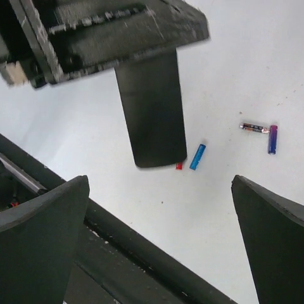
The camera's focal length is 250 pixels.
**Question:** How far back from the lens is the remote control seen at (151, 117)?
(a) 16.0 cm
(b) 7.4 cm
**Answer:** a

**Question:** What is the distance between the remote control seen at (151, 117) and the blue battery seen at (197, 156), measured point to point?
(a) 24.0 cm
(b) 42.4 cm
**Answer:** a

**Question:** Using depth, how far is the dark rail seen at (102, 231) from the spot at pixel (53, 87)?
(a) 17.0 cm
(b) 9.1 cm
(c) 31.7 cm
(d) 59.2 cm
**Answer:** c

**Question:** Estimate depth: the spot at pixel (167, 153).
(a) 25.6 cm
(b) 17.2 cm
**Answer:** b

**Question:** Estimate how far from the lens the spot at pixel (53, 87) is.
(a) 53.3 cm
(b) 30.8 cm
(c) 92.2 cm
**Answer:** a

